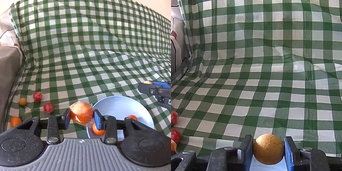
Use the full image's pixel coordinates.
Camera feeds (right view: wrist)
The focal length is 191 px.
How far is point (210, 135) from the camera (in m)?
0.37
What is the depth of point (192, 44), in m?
0.61
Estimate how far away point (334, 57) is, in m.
0.54
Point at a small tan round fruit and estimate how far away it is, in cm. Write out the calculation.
Location: (268, 149)
Opposite edges: (268, 133), (268, 164)
Size in the image = 164 − 133 = 31 px
Real size ≈ 2.1 cm
Depth = focal length × real size ÷ size in the image = 191 × 2.1 ÷ 31 = 12.9 cm
